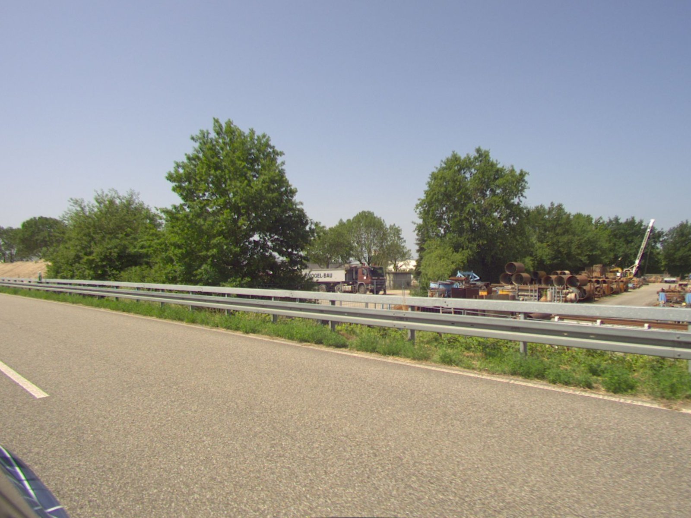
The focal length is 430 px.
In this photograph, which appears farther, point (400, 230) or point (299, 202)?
point (400, 230)

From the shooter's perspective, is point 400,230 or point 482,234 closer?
point 482,234

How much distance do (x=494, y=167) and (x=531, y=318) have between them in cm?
4328

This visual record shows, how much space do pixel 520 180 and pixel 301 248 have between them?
31860 millimetres

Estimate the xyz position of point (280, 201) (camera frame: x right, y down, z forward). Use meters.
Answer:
(-2.76, -2.39, 18.56)

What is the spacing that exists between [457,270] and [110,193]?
28.9 metres

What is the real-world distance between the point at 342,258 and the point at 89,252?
36.3 metres

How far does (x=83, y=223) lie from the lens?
26963 millimetres

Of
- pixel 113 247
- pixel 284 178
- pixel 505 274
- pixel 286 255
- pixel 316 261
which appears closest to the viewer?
pixel 284 178

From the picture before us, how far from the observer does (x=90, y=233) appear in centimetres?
2670

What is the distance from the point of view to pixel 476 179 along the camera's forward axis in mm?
44645

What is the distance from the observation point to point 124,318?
11817mm

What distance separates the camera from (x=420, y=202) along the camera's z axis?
48.2 meters

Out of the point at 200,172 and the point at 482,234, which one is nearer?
the point at 200,172

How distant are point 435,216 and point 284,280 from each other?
106 ft

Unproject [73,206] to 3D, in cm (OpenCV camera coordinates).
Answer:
(-1738, -325, 2814)

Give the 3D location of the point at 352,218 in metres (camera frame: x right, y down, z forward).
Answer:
(1.08, -6.18, 67.20)

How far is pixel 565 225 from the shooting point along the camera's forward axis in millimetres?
63861

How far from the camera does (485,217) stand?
45013 millimetres

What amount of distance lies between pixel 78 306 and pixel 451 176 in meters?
36.9

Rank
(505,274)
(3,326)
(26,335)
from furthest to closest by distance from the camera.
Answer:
(505,274)
(3,326)
(26,335)

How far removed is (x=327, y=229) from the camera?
19.5 meters

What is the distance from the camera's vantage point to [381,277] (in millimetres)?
46780
